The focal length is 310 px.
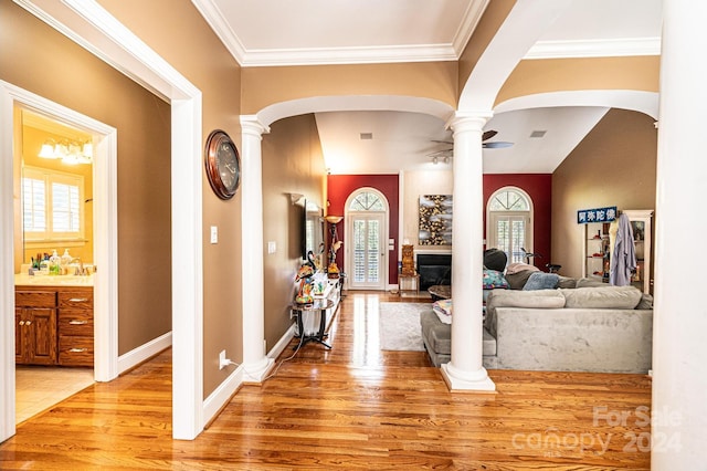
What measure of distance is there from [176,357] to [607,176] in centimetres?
726

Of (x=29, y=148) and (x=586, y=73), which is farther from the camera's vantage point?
(x=29, y=148)

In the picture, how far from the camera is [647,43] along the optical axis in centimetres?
247

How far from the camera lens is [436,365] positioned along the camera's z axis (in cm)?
313

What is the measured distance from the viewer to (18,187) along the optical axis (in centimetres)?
334

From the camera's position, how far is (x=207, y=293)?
7.09 feet

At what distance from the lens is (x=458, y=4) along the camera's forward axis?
82.0 inches

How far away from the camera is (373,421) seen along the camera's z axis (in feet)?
7.34

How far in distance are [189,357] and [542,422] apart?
2493 mm

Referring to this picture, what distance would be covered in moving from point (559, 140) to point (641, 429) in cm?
601

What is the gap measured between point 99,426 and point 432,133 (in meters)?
6.24

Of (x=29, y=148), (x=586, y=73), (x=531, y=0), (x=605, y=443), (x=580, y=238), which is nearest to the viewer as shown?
(x=531, y=0)

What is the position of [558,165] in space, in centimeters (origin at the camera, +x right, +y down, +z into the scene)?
(482, -165, 735)

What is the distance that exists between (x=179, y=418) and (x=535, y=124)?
695cm

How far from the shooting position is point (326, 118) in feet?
19.3

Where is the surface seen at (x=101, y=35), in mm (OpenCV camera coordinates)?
(-1101, -870, 1362)

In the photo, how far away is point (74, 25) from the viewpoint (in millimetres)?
1293

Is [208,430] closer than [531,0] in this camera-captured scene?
No

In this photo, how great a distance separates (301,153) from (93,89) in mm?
2435

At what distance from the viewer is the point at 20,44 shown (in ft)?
7.23

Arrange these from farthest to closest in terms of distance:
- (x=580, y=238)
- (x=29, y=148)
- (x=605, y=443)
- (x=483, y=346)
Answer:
1. (x=580, y=238)
2. (x=29, y=148)
3. (x=483, y=346)
4. (x=605, y=443)

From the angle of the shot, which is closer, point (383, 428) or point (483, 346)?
point (383, 428)

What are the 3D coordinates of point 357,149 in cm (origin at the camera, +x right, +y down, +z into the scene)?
(9, -189, 689)
